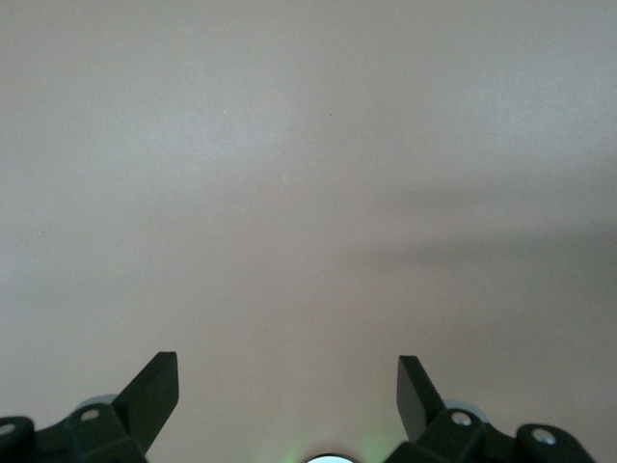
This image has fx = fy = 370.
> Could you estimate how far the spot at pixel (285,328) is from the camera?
0.649 metres
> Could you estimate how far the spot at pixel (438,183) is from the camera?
0.592 metres
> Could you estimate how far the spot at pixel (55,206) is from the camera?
0.625 metres
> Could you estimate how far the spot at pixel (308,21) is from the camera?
0.554 metres
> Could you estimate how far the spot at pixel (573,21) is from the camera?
0.539 metres
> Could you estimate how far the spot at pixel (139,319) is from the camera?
0.658 metres
